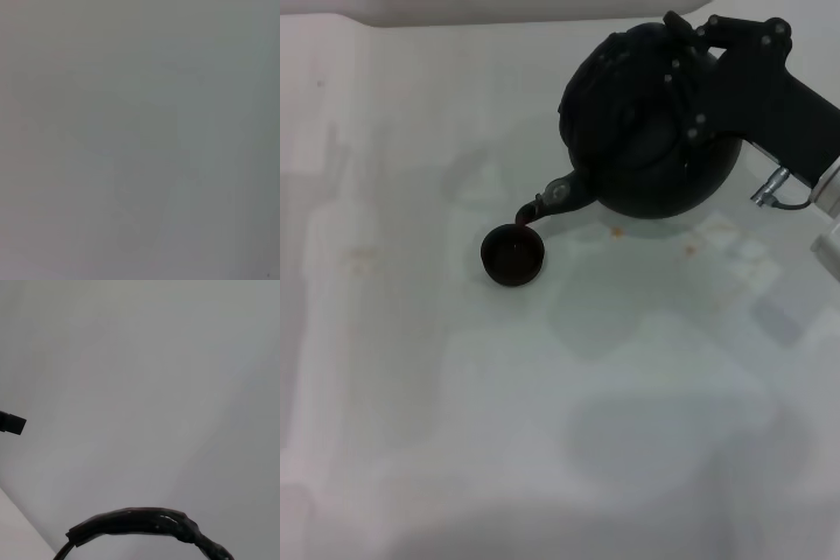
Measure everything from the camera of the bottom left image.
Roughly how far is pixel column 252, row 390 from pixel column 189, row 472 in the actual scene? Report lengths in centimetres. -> That's roughly 12.7 centimetres.
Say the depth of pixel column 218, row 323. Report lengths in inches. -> Its depth is about 18.7 inches.
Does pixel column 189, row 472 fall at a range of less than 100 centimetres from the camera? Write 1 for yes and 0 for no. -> 1
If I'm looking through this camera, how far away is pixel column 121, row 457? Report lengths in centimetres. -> Looks like 50.7 centimetres.
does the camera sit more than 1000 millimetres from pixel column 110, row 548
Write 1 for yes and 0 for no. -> 0
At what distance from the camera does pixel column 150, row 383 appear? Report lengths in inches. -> Depth: 20.2 inches.
